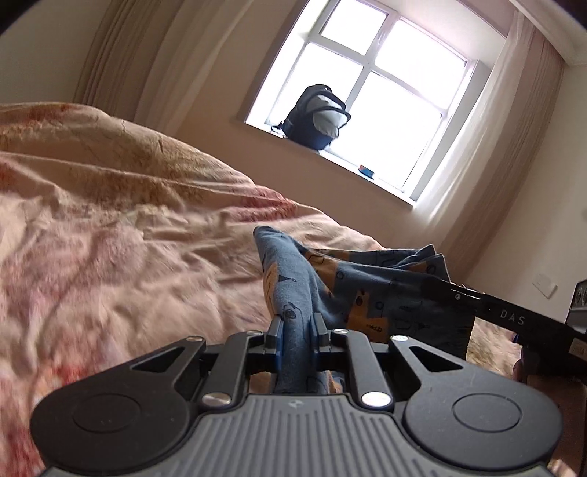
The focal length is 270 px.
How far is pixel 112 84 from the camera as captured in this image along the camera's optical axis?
121.2cm

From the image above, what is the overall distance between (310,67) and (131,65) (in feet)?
4.664

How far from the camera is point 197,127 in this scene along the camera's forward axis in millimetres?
1471

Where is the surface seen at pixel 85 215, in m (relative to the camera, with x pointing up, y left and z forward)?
(0.047, 0.258, 0.256)

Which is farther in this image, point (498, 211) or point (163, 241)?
point (498, 211)

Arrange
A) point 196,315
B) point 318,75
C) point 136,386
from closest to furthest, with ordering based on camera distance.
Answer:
point 136,386
point 196,315
point 318,75

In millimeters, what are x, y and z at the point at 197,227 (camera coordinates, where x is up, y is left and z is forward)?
(35, 132, 344)

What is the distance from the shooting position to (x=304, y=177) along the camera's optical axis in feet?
5.302

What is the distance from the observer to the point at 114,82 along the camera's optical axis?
3.952 ft

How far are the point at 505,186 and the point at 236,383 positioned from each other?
1934mm

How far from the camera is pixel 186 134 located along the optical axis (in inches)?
58.56

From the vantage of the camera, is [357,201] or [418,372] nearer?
[418,372]

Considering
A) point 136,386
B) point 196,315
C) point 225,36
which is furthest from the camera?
point 225,36

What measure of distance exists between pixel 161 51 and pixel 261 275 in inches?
68.18

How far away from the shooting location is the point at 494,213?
56.20 inches

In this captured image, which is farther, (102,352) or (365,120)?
(365,120)

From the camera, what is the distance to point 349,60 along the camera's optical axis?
1.855 metres

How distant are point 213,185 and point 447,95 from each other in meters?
2.472

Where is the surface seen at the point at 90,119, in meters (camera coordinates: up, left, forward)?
(0.240, 0.368, 0.335)

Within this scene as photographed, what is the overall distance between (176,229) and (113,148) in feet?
0.674

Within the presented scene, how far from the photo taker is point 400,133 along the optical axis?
2.095 m

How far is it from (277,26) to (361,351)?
1.781 m

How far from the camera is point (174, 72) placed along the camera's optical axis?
1224mm
